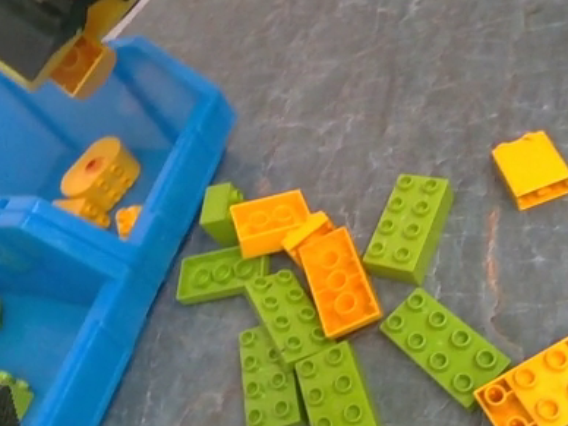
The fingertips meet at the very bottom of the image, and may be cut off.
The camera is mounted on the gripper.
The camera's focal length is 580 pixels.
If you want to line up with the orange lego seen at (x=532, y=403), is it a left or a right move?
right
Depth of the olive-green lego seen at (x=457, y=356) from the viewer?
about 28.7 centimetres
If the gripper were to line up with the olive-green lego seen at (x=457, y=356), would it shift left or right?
right
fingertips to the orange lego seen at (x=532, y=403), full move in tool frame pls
10.4 centimetres to the right, 11.8 centimetres down, 12.0 centimetres forward
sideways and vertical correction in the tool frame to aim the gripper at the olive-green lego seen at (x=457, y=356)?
8.1 centimetres to the right, 12.3 centimetres down
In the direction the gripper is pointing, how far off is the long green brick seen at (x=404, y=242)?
about 21.8 centimetres
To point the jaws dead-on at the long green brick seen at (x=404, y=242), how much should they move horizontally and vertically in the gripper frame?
6.2 centimetres to the right, 9.3 centimetres down
